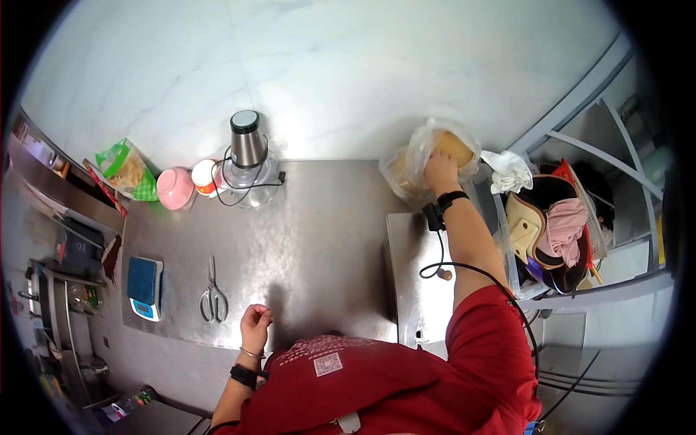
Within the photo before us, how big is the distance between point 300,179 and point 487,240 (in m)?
0.55

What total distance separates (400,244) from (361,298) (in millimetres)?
218

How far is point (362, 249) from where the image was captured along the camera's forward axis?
65.6 centimetres

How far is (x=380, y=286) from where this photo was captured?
645 millimetres

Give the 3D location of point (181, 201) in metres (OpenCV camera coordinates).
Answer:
(-0.542, -0.069, 0.624)

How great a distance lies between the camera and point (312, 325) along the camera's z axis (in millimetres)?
590

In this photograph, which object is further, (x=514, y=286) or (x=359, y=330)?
(x=359, y=330)

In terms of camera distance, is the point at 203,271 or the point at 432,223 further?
the point at 203,271

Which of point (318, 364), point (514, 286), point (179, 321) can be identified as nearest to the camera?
point (318, 364)

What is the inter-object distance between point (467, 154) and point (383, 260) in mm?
395

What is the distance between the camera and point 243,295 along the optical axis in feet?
1.89

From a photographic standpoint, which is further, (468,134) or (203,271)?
(203,271)

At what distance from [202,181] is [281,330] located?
51.6cm

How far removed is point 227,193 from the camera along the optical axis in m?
0.64

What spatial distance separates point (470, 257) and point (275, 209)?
0.55 meters

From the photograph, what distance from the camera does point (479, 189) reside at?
1.942 ft

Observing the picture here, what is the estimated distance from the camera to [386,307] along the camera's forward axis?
0.62m

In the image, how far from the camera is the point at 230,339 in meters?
0.54

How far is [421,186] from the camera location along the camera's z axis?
0.57 metres

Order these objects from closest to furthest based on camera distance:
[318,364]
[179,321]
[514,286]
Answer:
[318,364] → [514,286] → [179,321]

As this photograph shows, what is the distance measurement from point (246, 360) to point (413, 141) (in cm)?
62.7

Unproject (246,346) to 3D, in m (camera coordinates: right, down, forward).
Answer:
(-0.194, 0.260, 0.384)

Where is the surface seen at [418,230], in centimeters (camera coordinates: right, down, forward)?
(21.0, 2.4, 57.4)
